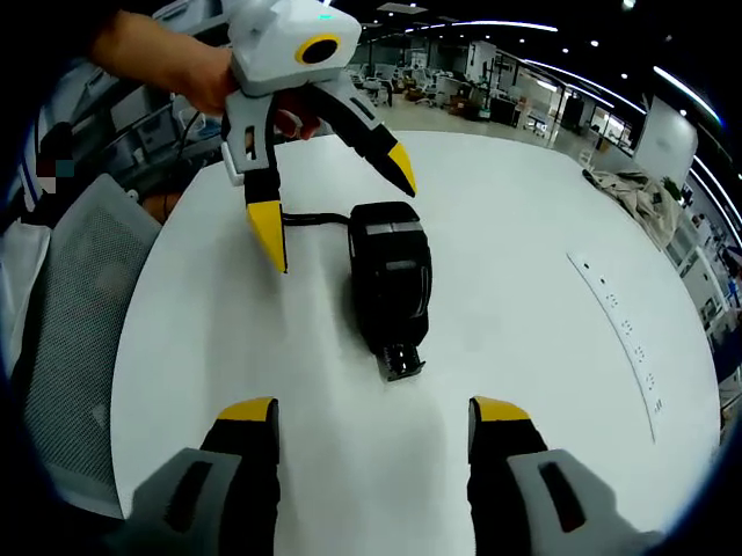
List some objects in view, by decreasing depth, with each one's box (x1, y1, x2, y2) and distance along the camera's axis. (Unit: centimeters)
- office chair: [413, 68, 437, 108], 362.5 cm
- office chair: [363, 78, 381, 107], 342.3 cm
- cardboard box: [449, 95, 467, 116], 336.2 cm

